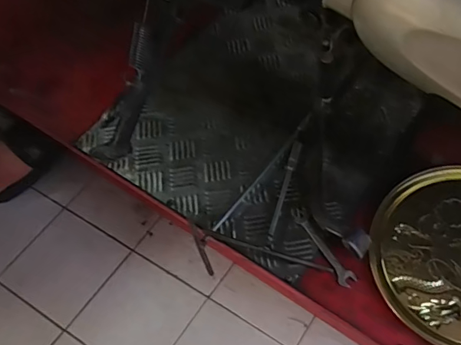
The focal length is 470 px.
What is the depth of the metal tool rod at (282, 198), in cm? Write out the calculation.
Opposite edges: (298, 141), (267, 244)
Physical size across the line of sight: about 15.0 cm
Apparent size = sqrt((298 - 267)^2 + (244 - 141)^2) = 108 px
Distance = focal length * physical size / apparent size = 470 * 15.0 / 108 = 65.3 cm
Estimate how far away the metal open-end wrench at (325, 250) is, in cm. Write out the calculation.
Opposite edges: (291, 209), (350, 285)
Physical size across the line of sight: about 12.5 cm
Apparent size = sqrt((350 - 291)^2 + (285 - 209)^2) = 96 px
Distance = focal length * physical size / apparent size = 470 * 12.5 / 96 = 61.2 cm
